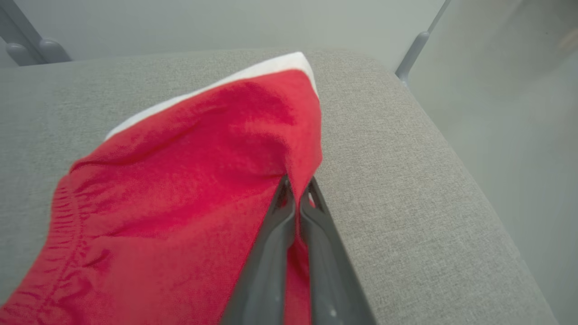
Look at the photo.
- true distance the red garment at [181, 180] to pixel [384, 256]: 16.3 cm.
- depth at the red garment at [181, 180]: 16.4 cm.
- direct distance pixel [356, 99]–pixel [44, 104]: 30.8 cm.
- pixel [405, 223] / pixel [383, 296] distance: 6.1 cm.
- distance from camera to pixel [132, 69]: 23.2 cm.
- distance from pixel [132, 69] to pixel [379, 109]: 27.3 cm.
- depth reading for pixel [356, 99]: 25.7 cm.
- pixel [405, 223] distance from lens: 18.4 cm.
